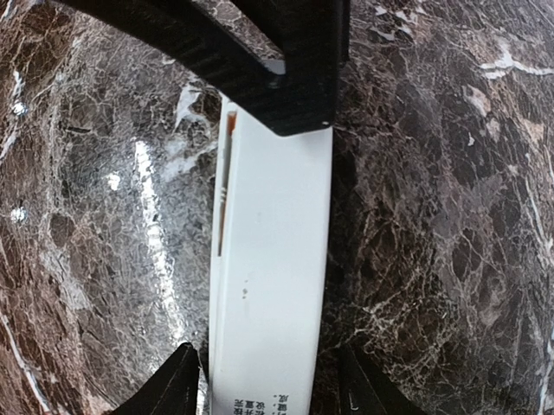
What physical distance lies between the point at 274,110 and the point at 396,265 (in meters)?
0.072

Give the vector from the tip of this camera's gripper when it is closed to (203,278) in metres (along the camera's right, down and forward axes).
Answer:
(-0.024, -0.026, 0.012)

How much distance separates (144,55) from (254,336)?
0.439 feet

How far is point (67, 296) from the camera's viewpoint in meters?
0.110

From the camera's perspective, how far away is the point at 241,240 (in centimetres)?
8.0

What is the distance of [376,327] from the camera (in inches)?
3.81

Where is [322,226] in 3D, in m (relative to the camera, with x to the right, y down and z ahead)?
(0.015, 0.005, 0.080)

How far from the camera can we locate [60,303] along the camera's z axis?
11.0cm

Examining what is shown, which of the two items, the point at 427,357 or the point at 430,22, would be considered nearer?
the point at 427,357

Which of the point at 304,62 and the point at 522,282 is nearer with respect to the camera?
the point at 304,62

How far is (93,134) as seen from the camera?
0.121 meters

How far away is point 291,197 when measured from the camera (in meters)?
0.082

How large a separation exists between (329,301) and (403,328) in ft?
0.101

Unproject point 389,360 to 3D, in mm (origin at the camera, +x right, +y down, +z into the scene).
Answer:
(45, 56, 94)

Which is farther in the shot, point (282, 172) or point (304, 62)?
point (282, 172)

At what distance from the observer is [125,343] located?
0.343ft

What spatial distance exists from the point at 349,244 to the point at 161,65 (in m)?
0.114

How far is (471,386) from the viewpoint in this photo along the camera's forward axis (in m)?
0.088

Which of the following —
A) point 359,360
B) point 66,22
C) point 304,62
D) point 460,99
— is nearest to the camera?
point 304,62

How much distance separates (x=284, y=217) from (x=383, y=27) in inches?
4.20

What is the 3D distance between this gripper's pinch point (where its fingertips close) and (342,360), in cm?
2.5

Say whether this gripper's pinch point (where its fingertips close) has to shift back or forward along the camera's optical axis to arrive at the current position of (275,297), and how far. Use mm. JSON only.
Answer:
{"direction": "back", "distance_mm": 17}

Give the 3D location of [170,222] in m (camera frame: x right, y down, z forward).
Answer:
(-0.038, 0.005, 0.110)

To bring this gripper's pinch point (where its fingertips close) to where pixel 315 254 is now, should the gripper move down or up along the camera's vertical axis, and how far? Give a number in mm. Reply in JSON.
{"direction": "up", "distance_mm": 40}

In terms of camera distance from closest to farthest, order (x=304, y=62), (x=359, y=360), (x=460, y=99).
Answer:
(x=304, y=62) → (x=359, y=360) → (x=460, y=99)

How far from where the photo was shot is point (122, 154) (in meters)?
0.117

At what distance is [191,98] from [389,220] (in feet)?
0.308
